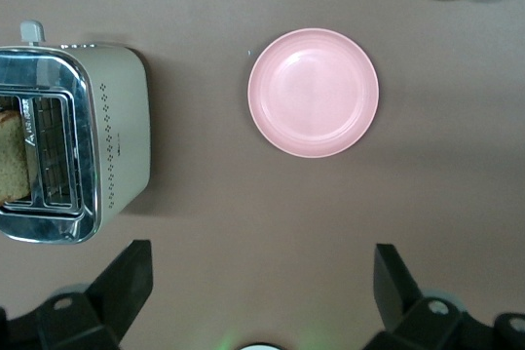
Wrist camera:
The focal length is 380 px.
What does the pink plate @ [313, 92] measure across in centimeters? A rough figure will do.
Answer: 20 centimetres
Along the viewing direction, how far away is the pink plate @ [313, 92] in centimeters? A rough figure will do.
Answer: 60 centimetres
